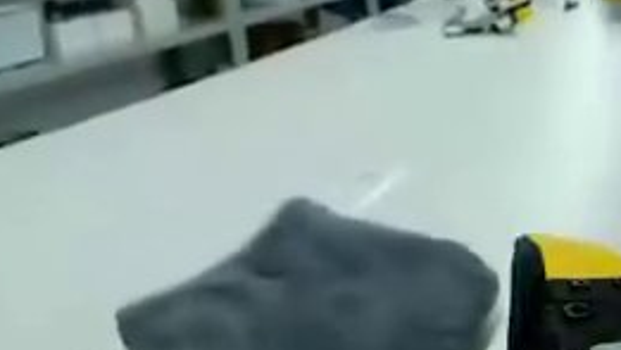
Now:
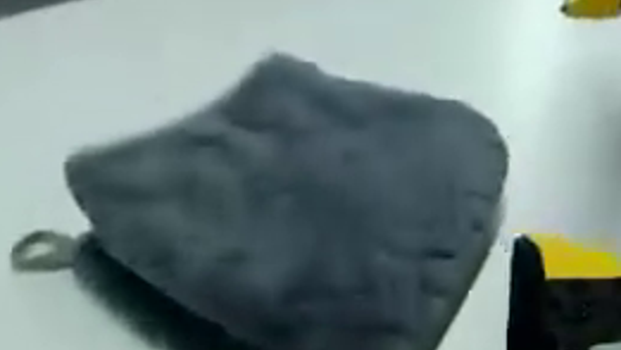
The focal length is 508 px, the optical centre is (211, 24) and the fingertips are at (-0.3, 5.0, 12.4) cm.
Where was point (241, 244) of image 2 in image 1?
out of view
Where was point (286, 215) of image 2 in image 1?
out of view
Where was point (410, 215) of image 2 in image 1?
out of view
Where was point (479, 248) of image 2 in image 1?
out of view
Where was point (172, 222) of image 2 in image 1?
out of view
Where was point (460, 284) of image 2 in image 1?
out of view
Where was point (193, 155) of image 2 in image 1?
[214, 304]
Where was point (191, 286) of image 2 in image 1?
out of view
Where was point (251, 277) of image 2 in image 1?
out of view
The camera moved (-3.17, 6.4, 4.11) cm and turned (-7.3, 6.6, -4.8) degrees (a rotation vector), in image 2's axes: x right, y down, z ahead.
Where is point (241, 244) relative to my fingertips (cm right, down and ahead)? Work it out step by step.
Same point in image 1: out of view, so can't triangulate
Estimated depth ≈ 17.9 cm
Right of the camera ≈ 1.1 cm
Down from the camera ≈ 8.3 cm
From the fingertips = (right, down, depth) - fingertips = (1.1, 8.3, 17.9) - (-0.3, 5.0, 12.4) = (1.4, 3.3, 5.5) cm
Is that point where the fingertips would close? no
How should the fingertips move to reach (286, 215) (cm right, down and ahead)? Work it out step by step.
Same point in image 1: out of view, so can't triangulate
Estimated depth ≈ 19.6 cm
Right of the camera ≈ 3.1 cm
Down from the camera ≈ 7.8 cm
From the fingertips = (right, down, depth) - fingertips = (3.1, 7.8, 19.6) - (-0.3, 5.0, 12.4) = (3.4, 2.8, 7.2) cm
Is that point where the fingertips would close? no
